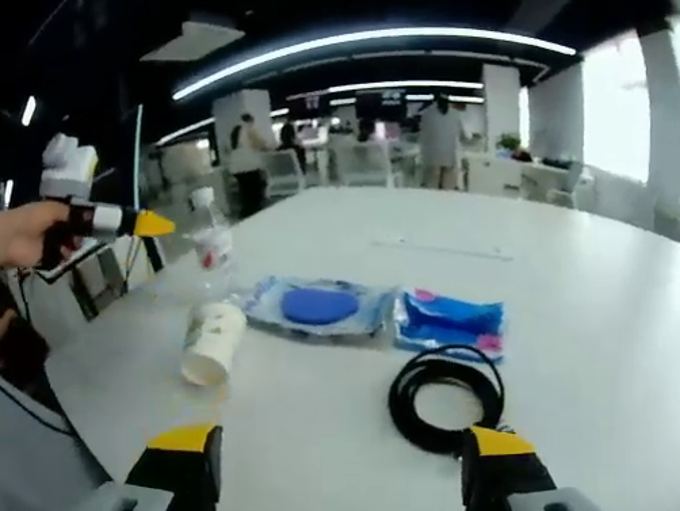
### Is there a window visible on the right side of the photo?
Yes, there is.

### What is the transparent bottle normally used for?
Holding drinks.

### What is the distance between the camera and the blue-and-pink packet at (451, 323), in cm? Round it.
30 centimetres

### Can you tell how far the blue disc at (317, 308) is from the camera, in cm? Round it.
37 centimetres

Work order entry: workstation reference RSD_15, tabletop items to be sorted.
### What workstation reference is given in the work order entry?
The workstation reference is RSD_15.

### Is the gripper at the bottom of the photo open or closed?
It is open.

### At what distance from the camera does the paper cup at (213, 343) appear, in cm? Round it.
26 centimetres

